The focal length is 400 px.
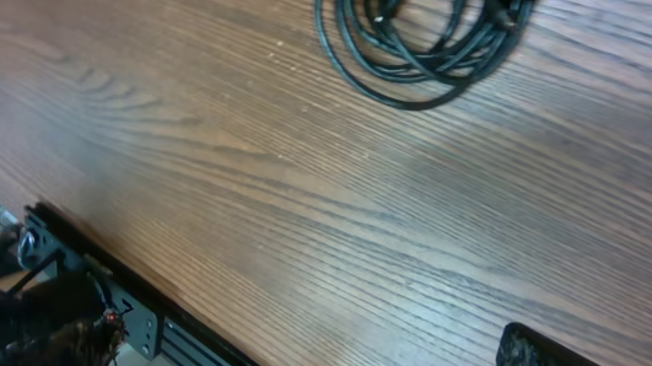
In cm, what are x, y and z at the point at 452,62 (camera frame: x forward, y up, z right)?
(21.6, 6.4, 6.7)

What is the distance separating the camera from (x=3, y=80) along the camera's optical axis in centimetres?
45.7

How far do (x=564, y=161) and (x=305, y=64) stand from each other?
6.55 inches

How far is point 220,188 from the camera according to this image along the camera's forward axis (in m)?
0.34

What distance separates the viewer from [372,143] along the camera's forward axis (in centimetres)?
26.4

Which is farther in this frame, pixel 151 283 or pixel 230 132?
pixel 151 283

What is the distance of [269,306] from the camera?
1.139 feet

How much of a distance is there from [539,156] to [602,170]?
0.096 ft

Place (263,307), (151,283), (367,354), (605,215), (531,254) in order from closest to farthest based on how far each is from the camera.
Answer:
1. (605,215)
2. (531,254)
3. (367,354)
4. (263,307)
5. (151,283)

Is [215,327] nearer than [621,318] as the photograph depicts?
No

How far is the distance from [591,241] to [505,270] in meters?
0.05

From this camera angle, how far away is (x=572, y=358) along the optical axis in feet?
0.24

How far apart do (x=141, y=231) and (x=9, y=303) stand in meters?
0.13

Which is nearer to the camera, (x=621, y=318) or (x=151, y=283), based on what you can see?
(x=621, y=318)

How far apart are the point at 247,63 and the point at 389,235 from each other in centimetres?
16.1

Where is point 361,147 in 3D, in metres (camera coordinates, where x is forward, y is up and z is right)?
(0.269, 0.023, 0.023)

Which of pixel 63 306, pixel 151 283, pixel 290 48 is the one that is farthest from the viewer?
pixel 151 283

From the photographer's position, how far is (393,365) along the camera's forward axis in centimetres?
30.2

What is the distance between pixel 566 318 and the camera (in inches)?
9.33

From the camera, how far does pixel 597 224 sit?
0.716 ft

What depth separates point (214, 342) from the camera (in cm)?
38.5

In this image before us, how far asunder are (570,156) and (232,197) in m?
0.24

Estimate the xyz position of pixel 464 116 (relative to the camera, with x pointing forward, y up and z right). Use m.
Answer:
(0.234, 0.038, 0.080)
